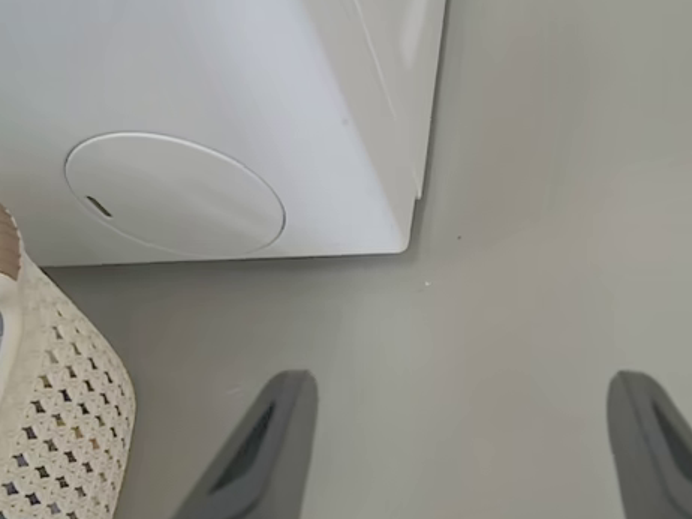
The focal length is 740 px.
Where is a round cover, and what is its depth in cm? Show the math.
Location: (173, 192)
Opposite edges: (67, 156), (279, 232)
Size in pixels = √((279 − 67)² + (232 − 156)²) = 225 px
Real size ≈ 10.7 cm
Depth = focal length × real size ÷ size in pixels = 740 × 10.7 ÷ 225 = 35.2 cm
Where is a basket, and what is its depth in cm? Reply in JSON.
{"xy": [47, 395], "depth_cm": 31.0}
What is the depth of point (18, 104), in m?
0.315
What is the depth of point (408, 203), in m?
0.394
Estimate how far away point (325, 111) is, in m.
0.305
